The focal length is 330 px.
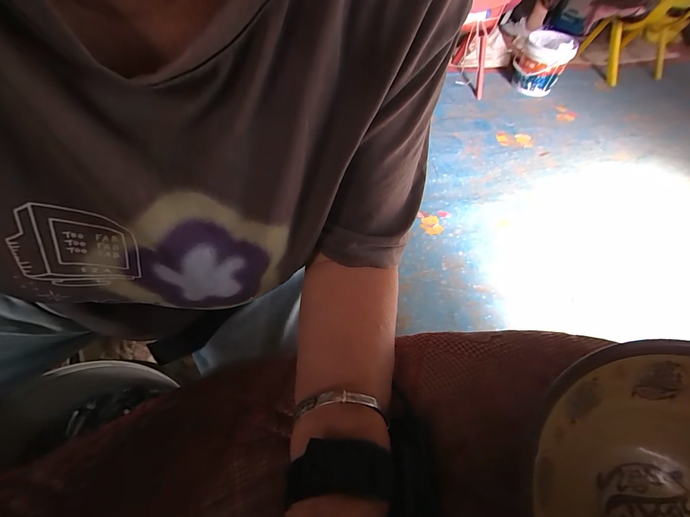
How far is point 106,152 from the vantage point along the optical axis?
0.167m

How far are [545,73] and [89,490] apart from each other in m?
1.857

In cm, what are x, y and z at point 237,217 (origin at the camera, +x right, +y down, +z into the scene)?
(-7.2, -2.8, 22.0)

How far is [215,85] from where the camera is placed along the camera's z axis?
164 millimetres

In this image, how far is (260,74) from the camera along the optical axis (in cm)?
16.5

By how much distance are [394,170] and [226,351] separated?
0.855ft

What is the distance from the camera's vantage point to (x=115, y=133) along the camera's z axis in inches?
6.54

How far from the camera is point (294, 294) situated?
1.240 feet

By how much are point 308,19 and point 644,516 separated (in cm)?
33.1

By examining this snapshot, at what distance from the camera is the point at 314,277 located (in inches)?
11.34

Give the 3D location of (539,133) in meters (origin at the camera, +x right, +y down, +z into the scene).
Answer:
(0.776, -0.499, 1.300)

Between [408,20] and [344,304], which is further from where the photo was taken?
[344,304]

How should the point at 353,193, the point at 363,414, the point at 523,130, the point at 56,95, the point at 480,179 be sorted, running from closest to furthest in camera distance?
the point at 56,95, the point at 363,414, the point at 353,193, the point at 480,179, the point at 523,130

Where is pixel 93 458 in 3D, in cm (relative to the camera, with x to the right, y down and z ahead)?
(-18.5, 14.7, 23.9)

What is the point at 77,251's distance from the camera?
20.3 cm

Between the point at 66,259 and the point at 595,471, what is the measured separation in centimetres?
35.1

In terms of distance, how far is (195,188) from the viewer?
0.201 metres

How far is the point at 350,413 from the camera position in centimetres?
19.1

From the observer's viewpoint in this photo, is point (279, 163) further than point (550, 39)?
No

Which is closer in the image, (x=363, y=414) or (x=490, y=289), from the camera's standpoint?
(x=363, y=414)

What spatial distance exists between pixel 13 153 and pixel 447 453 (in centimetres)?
29.0

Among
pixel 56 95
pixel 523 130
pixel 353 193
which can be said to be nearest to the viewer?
pixel 56 95

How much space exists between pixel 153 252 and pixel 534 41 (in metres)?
1.822
